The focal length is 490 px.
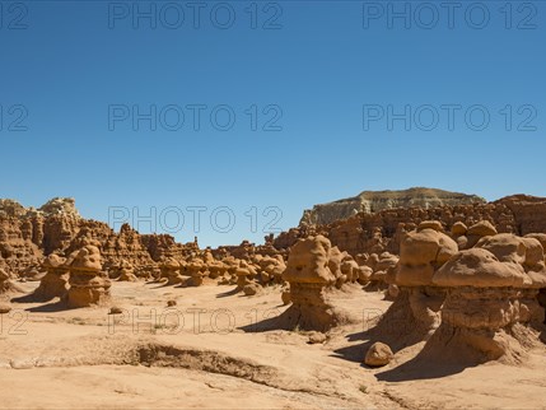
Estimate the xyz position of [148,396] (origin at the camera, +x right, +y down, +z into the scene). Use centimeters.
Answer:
(-194, 298, 754)

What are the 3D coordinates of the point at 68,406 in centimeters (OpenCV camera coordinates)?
(-282, 278, 660)

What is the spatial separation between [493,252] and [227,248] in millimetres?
68961

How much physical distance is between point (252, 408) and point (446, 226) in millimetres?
45112

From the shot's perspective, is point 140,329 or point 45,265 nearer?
point 140,329

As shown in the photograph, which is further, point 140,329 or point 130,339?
point 140,329

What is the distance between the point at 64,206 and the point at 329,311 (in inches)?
2363

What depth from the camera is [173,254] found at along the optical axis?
60720 mm

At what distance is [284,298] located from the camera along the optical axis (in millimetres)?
19600

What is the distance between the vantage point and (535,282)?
12.3m

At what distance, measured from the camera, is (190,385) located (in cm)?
852

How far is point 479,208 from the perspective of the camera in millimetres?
48760

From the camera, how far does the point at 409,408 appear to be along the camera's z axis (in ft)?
26.6

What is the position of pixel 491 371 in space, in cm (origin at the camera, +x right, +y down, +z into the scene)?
(387, 295, 912)

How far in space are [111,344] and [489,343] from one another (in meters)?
7.68

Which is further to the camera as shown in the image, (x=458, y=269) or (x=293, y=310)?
(x=293, y=310)

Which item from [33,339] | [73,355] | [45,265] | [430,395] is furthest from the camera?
[45,265]

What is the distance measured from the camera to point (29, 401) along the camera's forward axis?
6.64 m

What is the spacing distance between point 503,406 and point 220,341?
606 centimetres

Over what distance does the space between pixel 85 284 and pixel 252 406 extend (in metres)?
15.1

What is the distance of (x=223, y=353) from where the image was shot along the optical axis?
9.96m

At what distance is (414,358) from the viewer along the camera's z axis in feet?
34.4

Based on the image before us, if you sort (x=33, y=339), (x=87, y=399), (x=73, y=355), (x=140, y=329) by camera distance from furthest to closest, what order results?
1. (x=140, y=329)
2. (x=33, y=339)
3. (x=73, y=355)
4. (x=87, y=399)
